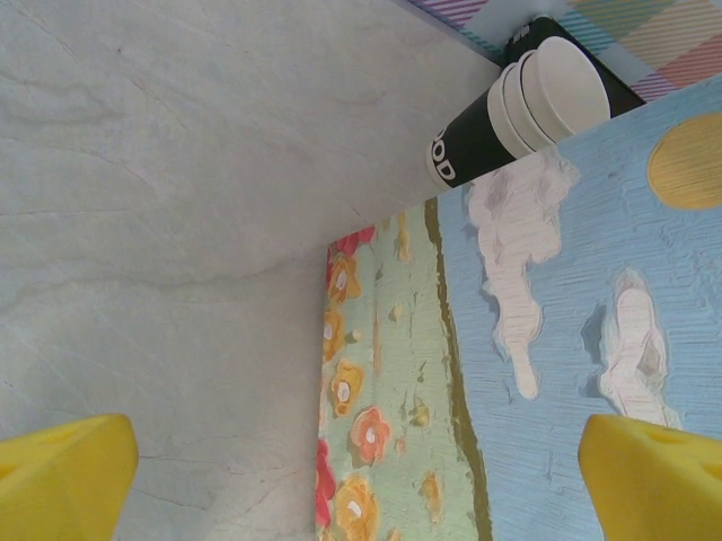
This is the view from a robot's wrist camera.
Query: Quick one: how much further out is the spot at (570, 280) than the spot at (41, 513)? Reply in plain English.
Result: Something like 0.088 m.
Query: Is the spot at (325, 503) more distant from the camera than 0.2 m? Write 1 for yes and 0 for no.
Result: 1
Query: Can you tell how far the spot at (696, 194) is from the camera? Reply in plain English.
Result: Around 0.128 m.
